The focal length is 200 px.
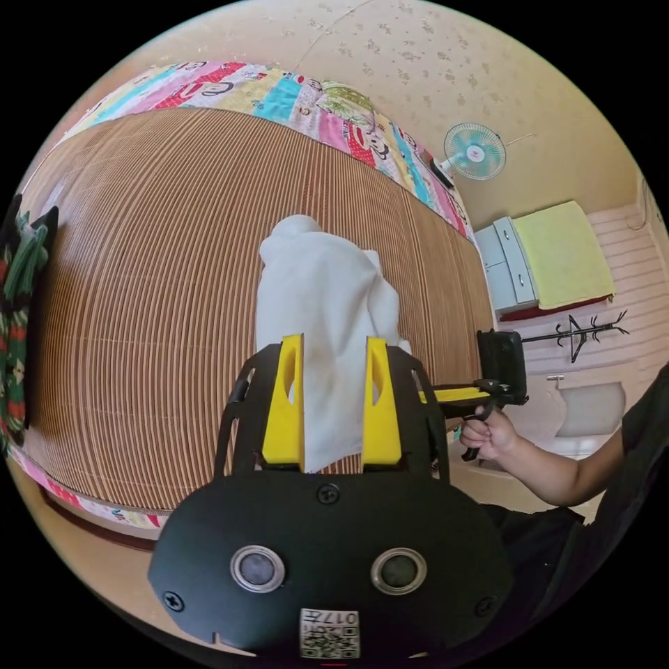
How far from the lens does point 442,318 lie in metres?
0.556

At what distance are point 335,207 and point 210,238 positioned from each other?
282 millimetres

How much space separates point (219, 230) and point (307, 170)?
28.4 centimetres

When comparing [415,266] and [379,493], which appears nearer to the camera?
[379,493]

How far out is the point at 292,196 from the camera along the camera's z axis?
335 mm

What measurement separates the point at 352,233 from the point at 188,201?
13.35 inches

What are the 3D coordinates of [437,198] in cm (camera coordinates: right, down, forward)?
(49.6, -70.6, 74.6)

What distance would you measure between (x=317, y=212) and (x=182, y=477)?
20.62 inches

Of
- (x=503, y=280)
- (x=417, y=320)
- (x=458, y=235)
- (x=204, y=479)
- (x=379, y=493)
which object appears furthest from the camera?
(x=503, y=280)

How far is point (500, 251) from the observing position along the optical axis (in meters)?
1.475

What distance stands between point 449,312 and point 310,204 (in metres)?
0.522

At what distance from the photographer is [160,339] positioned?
19.8cm

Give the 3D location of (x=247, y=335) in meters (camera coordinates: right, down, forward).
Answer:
(-0.130, -0.009, 0.265)

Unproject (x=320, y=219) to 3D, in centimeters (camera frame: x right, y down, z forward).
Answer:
(-3.4, -25.5, 36.4)

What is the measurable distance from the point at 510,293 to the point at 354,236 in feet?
6.417

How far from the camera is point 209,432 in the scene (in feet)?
0.710

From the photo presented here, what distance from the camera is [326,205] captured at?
0.377m

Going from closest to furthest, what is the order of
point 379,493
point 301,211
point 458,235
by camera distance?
point 379,493, point 301,211, point 458,235

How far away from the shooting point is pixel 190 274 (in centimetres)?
22.6

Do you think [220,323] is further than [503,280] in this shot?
No

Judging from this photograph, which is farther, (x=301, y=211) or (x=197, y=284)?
(x=301, y=211)

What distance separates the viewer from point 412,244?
1.738ft

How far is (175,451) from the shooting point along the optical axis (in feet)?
0.608
